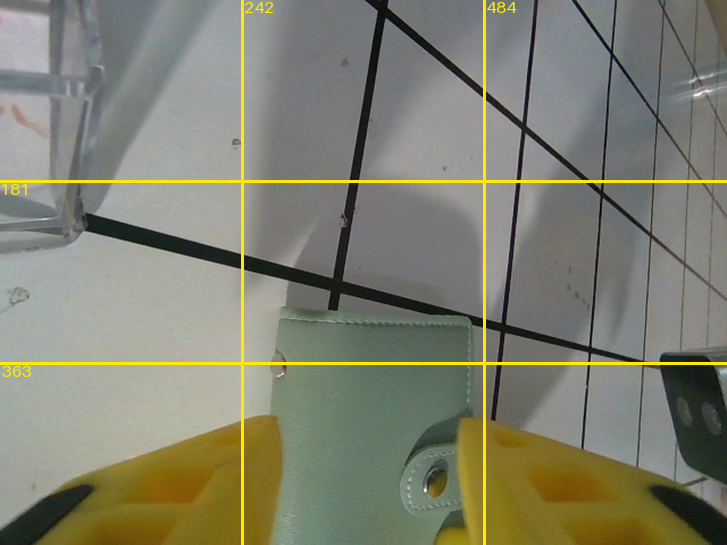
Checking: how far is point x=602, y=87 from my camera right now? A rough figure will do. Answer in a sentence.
That's 29 cm.
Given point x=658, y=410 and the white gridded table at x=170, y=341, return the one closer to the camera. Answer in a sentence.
The white gridded table at x=170, y=341 is nearer the lens.
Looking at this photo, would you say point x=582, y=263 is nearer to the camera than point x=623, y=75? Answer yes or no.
Yes.
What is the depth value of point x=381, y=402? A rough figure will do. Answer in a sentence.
It's about 13 cm away.
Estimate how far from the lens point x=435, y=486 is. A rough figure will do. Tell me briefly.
Roughly 14 cm.
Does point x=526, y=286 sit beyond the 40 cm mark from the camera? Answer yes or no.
No.
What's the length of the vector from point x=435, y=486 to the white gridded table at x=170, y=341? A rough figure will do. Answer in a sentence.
It's about 9 cm.
